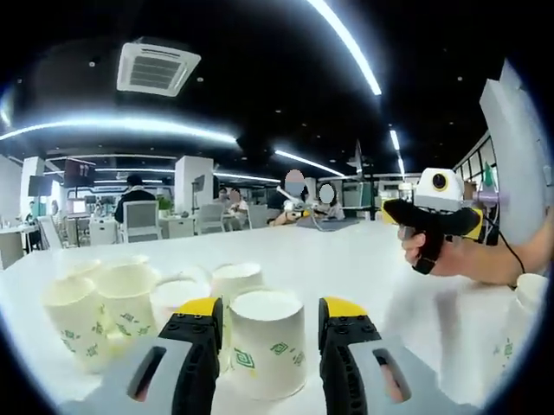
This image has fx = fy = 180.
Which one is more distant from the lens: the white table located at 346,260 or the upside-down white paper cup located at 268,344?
the white table
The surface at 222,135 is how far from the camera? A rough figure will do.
4.0 m
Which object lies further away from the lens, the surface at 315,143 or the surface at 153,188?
the surface at 153,188
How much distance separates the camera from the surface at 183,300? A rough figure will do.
0.1 m
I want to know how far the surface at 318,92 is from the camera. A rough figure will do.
2.4 m
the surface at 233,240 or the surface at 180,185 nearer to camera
the surface at 233,240
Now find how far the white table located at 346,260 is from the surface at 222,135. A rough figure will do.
4.3 m
